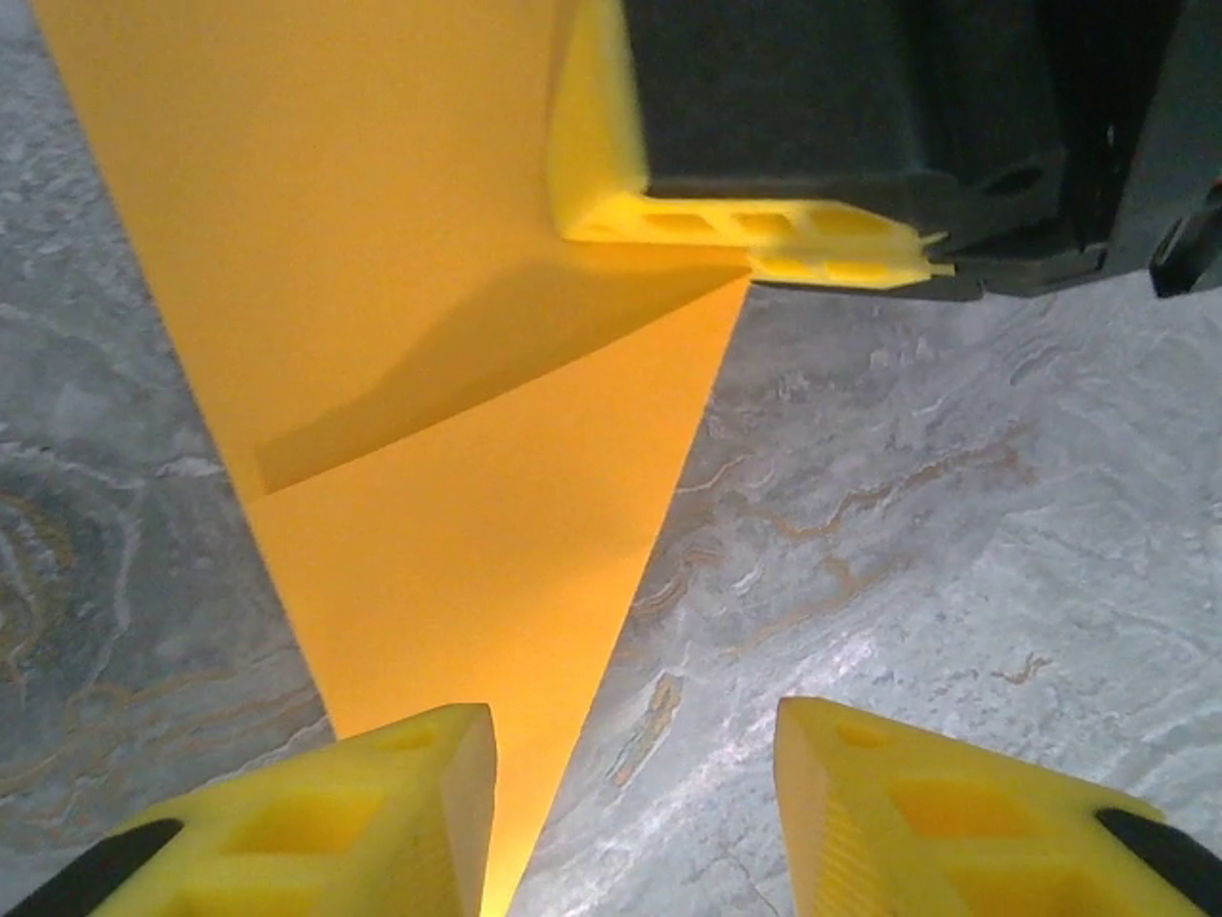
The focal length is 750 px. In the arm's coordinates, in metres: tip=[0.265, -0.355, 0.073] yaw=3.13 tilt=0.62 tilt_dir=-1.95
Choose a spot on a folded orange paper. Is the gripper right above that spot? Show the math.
Folded orange paper: at (440, 384)
Going straight down, the gripper lands at: (565, 679)
Gap right in the image ≈ -0.024 m
Gap up in the image ≈ 0.054 m
Image right, in the arm's axes = (cos(yaw), sin(yaw)) = (cos(3.13), sin(3.13)) = (-1.000, 0.012)
Image up, in the arm's axes = (-sin(yaw), cos(yaw)) = (-0.012, -1.000)
Move = gap right · image right + gap up · image up = -0.024 · (-1.000, 0.012) + 0.054 · (-0.012, -1.000) = (0.023, -0.054) m
Target = tip + move = (0.265, -0.355) + (0.023, -0.054) = (0.288, -0.409) m
Distance to move = √(0.023² + (-0.054)²) = 0.059 m
Lined up (within 0.02 m)? 0.059 ≥ 0.02, so no
